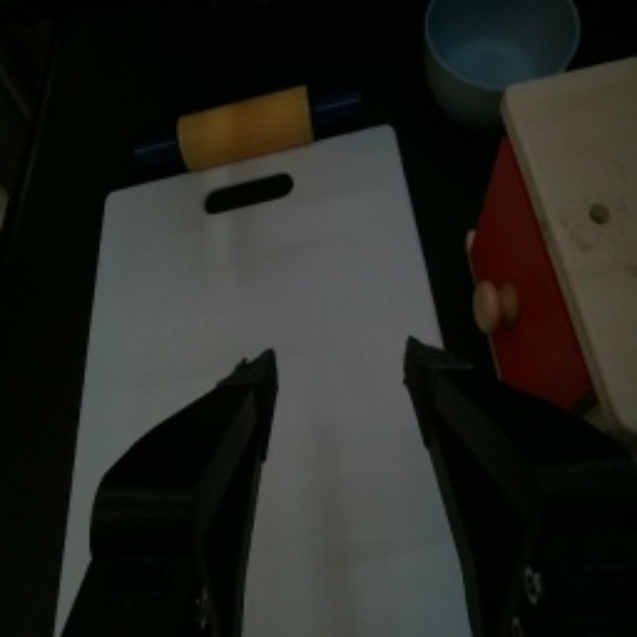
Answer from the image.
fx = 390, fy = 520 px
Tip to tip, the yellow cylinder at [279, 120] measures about 111 mm.
